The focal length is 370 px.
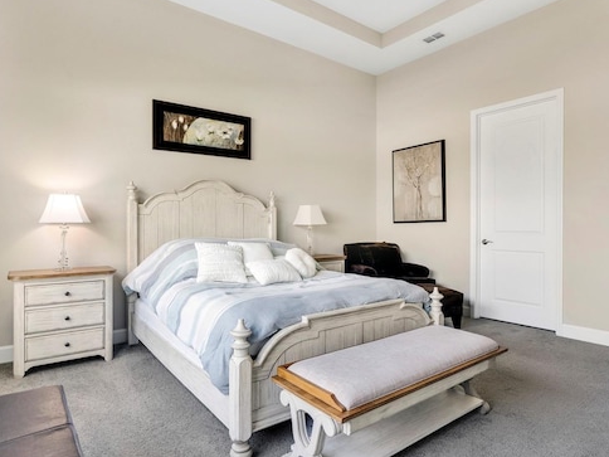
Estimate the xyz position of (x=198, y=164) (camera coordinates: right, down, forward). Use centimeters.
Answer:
(-107, -64, 375)

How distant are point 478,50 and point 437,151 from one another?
1.15m

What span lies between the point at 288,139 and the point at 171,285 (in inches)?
96.3

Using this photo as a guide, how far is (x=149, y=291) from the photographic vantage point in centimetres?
280

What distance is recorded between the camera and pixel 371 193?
5318 mm

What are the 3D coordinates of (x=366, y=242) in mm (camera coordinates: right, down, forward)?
(853, 192, 5179)

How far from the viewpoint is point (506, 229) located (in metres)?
4.06

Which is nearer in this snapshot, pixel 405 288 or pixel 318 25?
pixel 405 288

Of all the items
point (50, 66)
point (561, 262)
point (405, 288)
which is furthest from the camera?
point (561, 262)

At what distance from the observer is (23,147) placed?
287 centimetres

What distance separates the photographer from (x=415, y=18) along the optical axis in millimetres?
4208

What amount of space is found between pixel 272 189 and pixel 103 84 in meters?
1.91

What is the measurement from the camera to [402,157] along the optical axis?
5037mm

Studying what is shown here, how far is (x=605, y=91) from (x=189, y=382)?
4099mm

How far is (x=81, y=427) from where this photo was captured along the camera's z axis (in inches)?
75.0

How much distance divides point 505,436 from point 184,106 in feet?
11.7

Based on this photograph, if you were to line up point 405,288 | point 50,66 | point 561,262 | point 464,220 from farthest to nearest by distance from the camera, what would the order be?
1. point 464,220
2. point 561,262
3. point 50,66
4. point 405,288

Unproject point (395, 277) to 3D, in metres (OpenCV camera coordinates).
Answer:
(1.05, 0.57, 4.36)

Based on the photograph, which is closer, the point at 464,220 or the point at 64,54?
the point at 64,54

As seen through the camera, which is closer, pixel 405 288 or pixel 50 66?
pixel 405 288

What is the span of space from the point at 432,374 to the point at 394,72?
4.47m

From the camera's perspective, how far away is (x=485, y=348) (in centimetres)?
200

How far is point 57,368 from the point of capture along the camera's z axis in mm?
2691
